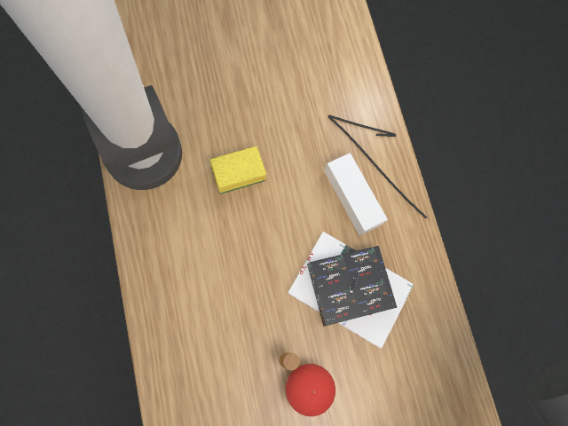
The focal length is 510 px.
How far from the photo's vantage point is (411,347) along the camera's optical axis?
874 millimetres

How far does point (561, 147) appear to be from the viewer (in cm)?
186.3

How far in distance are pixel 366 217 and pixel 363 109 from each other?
23.0 cm

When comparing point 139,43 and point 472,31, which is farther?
point 472,31

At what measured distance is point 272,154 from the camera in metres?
0.944

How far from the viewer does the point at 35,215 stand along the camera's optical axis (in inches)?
64.73

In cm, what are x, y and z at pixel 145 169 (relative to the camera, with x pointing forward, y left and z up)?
(88.0, 23.9, 7.4)

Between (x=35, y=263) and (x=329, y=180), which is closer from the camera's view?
(x=329, y=180)

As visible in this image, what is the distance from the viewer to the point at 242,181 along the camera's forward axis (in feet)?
2.914

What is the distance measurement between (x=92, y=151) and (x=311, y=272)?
3.739ft

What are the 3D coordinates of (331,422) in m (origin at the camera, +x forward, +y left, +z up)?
(0.832, -0.078, -0.343)

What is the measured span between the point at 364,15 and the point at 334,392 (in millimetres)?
731

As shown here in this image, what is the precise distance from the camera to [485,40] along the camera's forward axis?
1.956 metres

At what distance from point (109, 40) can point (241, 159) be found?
46.8cm

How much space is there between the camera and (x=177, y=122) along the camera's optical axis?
3.101 feet

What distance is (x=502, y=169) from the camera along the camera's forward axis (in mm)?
1821

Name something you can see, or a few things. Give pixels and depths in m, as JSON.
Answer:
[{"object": "cylinder", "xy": [289, 361], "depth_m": 0.770}, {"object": "block", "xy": [355, 194], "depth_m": 0.894}, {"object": "sponge", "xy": [238, 169], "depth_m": 0.891}]

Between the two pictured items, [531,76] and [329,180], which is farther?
[531,76]
